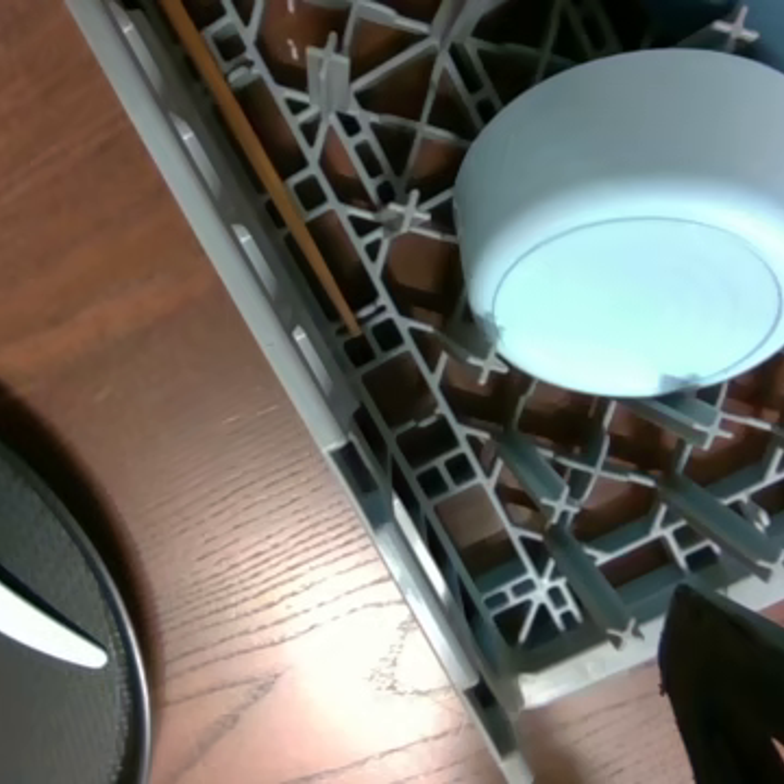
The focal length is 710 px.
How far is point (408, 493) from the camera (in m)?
0.299
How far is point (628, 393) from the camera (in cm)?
24.5
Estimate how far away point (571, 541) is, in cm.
29.8
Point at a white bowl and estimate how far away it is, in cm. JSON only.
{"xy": [650, 181], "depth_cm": 18.3}
